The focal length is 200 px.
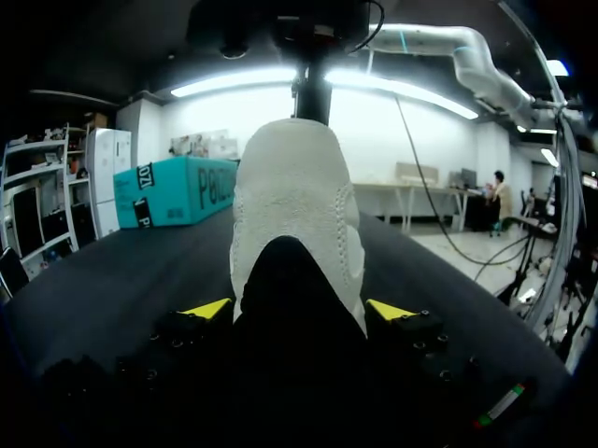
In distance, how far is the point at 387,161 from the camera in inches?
116.39

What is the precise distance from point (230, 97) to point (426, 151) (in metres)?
3.625

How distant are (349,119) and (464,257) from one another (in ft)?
8.714

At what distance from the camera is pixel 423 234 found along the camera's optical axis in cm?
264.0

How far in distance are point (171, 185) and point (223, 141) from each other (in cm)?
273.5

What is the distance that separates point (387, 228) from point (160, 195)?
49.9 centimetres

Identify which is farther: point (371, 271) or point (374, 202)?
point (374, 202)

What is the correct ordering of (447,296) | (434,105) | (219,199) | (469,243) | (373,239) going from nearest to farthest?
(447,296), (373,239), (219,199), (469,243), (434,105)

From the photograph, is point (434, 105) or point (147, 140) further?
point (434, 105)

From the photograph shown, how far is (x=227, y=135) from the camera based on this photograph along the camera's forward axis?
2.808 meters

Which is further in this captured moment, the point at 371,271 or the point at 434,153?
the point at 434,153

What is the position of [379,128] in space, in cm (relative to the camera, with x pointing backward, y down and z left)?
(-282.9, -169.9, -135.1)

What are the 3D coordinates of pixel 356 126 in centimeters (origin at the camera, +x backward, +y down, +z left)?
(-282.6, -167.5, -92.6)

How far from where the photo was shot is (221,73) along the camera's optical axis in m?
2.066

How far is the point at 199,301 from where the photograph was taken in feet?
0.475

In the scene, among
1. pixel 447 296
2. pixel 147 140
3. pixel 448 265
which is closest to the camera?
pixel 447 296

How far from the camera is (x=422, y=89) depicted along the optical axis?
2137mm

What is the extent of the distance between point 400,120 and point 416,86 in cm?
76.4

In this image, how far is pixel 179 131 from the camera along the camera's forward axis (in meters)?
2.743

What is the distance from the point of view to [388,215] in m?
3.200

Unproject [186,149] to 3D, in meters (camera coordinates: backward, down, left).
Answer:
(-2.827, -1.376, 1.968)

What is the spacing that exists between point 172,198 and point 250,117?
9.825 ft

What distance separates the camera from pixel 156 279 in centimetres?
17.2
